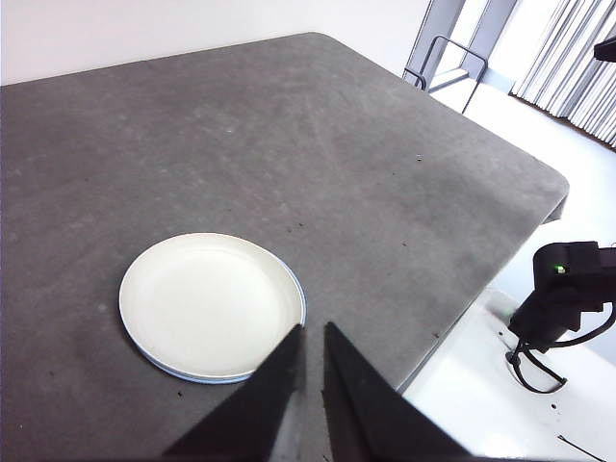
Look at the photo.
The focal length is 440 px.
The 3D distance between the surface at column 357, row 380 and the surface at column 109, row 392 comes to 41.8 centimeters.
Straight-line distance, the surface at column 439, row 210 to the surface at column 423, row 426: 73.2 centimeters.
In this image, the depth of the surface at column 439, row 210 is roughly 77.4 centimeters.
